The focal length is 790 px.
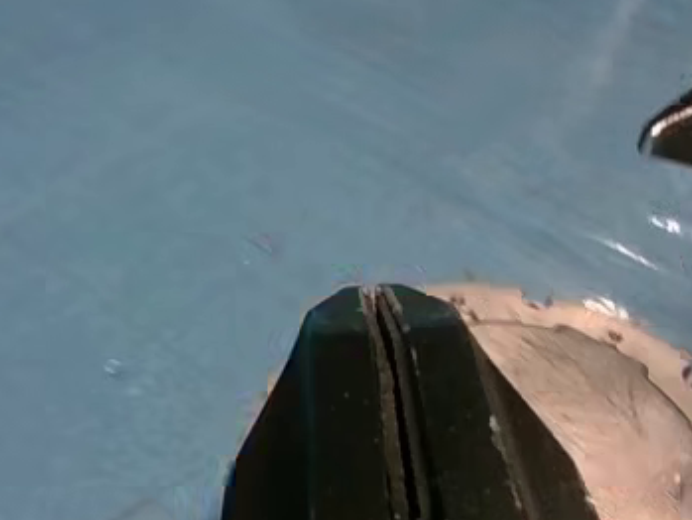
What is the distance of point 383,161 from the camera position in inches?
10.94

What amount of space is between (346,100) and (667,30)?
24.0 centimetres

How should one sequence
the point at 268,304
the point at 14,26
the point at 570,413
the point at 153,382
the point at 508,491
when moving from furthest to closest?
the point at 14,26
the point at 268,304
the point at 153,382
the point at 570,413
the point at 508,491

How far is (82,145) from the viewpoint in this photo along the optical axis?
0.806 feet

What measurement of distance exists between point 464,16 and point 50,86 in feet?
0.709

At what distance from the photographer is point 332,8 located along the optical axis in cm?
36.4

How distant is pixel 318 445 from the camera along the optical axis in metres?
0.068

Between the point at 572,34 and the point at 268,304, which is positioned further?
the point at 572,34

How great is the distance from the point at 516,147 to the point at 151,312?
167mm

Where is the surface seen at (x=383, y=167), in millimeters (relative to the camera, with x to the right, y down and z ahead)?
(13, -32, 276)

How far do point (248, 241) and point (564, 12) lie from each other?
0.915ft

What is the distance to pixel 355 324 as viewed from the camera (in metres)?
0.083

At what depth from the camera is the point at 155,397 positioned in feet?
0.599

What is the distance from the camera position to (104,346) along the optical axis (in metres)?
0.190

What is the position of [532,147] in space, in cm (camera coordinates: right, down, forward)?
(7.3, -4.4, 31.0)

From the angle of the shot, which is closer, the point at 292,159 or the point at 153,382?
the point at 153,382

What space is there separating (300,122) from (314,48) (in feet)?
0.199

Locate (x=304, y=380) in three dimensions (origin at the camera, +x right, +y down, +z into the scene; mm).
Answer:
(-4, 12, 76)

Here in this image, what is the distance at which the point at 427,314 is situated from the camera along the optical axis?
0.279ft

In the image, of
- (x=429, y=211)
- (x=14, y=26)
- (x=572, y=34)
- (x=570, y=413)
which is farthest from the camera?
(x=572, y=34)

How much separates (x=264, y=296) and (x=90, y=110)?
101 millimetres

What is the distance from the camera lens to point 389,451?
0.226 feet

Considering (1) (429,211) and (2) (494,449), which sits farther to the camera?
(1) (429,211)
